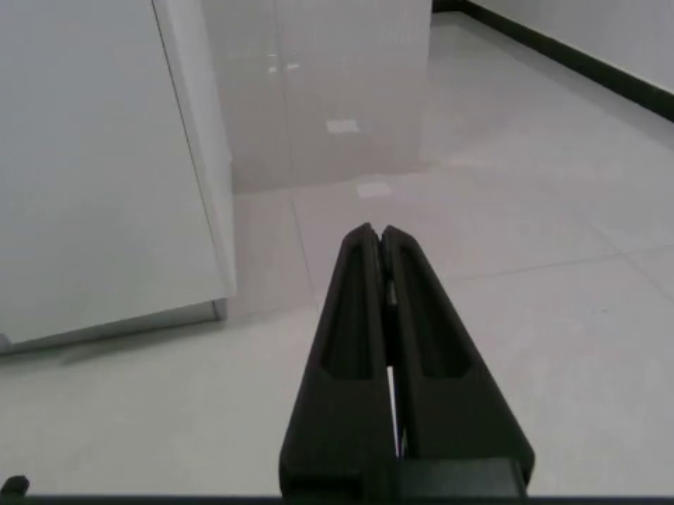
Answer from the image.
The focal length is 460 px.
Can you tell me which is farther away, point (583, 61) or point (507, 132)? Answer: point (583, 61)
Can you tell me which is farther away, point (500, 333) or point (555, 198)? Answer: point (555, 198)
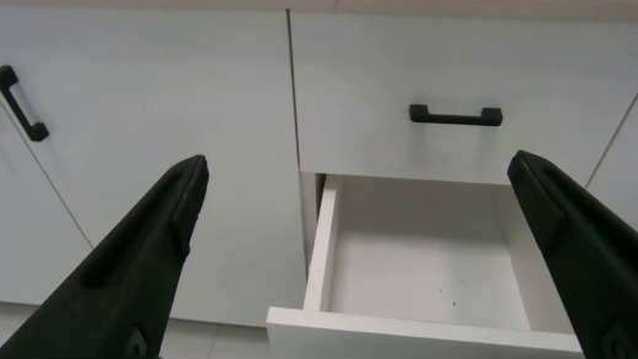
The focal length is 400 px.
Can you tell me which is farther away, point (314, 271) or point (518, 20)? Answer: point (314, 271)
Can you tell me which is farther away, point (293, 319) or point (107, 30)? Answer: point (107, 30)
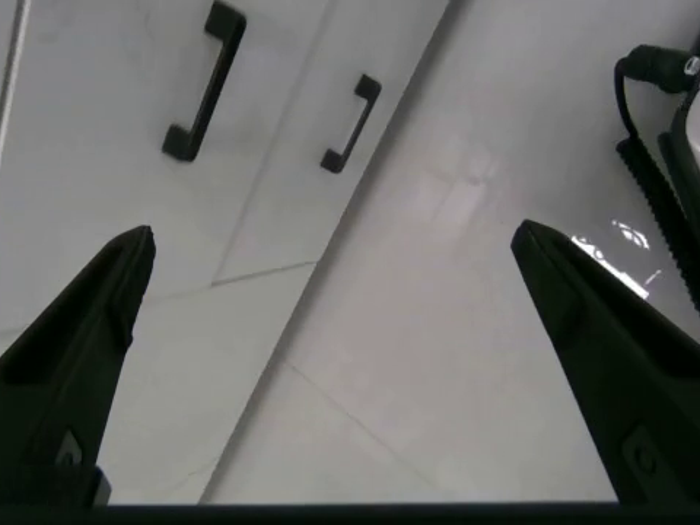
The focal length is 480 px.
Can you tell me which is farther away, point (212, 206) or point (139, 164)? Answer: point (212, 206)
Can you tell me which is farther away, point (222, 355) or point (563, 197)? Answer: point (563, 197)
